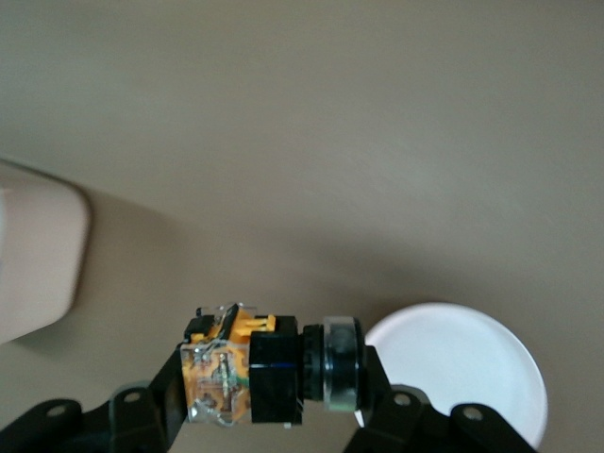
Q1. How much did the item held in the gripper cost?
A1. Can't tell from the photo.

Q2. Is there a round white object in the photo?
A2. Yes, there is a round white object on the right.

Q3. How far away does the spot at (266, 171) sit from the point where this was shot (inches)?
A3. 16.7

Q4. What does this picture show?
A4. Black gripper fingers hold a small black component with a clear and orange section above a grey-beige surface, with a round white object and a pale pink object with rounded corners nearby.

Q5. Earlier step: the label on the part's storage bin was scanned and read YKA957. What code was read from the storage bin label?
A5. The storage bin label read YKA957.

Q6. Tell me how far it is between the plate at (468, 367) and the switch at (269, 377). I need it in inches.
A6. 12.6

